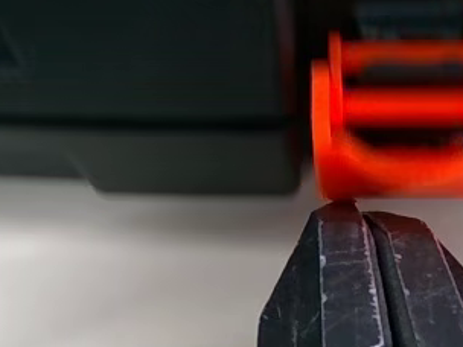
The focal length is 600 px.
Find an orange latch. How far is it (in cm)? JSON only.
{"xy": [451, 125], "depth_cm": 8.0}
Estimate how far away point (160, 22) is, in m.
0.07
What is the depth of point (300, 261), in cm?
7.8
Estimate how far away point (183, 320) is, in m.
0.10
